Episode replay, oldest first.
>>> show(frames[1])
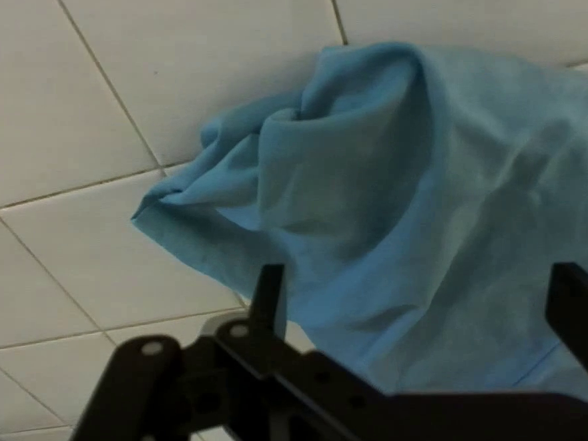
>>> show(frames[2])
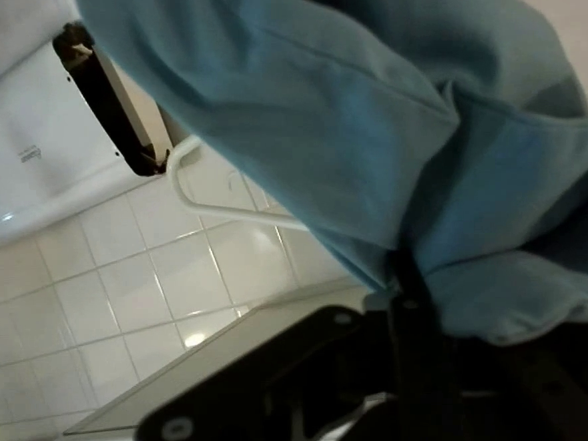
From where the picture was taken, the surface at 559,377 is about 88 mm away.
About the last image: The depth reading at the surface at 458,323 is 112 mm.
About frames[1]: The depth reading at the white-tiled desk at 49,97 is 244 mm.
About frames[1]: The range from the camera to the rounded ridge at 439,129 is 166 mm.
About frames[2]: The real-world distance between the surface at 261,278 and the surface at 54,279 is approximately 398 mm.
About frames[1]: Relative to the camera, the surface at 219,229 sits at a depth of 233 mm.
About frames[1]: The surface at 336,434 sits 79 mm from the camera.
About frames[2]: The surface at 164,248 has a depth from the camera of 713 mm.
